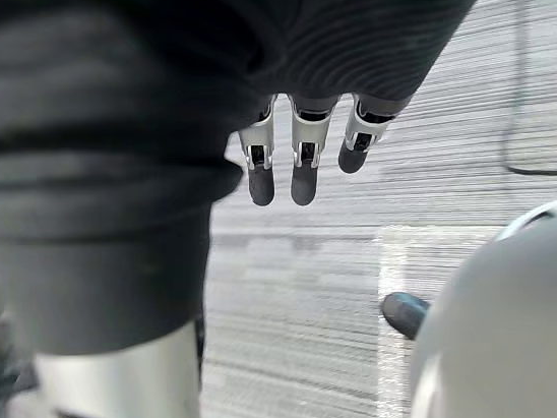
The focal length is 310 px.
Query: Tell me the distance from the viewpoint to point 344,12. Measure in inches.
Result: Roughly 2.4 inches.
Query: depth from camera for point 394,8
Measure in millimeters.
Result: Its depth is about 60 millimeters.
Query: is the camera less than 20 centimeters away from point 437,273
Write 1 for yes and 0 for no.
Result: 0
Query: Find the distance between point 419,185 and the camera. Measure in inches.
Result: Depth: 21.2 inches.
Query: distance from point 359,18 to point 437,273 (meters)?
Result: My estimate is 0.521 meters.
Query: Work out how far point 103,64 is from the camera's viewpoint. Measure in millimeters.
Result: Around 43 millimeters.
